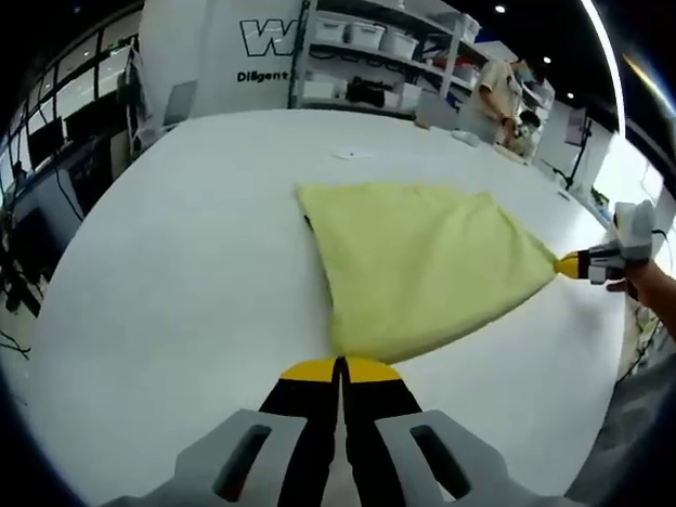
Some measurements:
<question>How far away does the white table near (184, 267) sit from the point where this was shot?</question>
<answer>168 millimetres.</answer>
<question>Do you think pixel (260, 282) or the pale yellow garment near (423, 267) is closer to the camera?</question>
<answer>Pixel (260, 282).</answer>
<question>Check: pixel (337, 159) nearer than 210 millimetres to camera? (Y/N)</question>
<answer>N.</answer>
